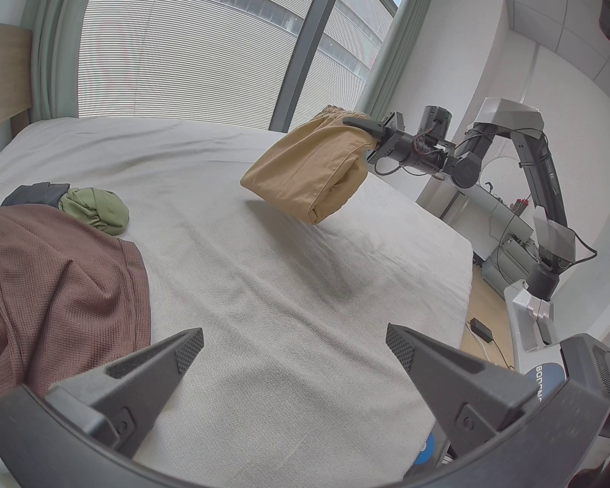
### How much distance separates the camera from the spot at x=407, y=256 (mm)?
525 mm

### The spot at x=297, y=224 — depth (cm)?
44.0 cm

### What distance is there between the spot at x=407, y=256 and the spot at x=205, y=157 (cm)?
66.8 cm

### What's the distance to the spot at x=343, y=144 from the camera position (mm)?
288 mm

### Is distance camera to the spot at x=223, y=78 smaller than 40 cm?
no

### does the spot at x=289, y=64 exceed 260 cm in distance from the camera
no

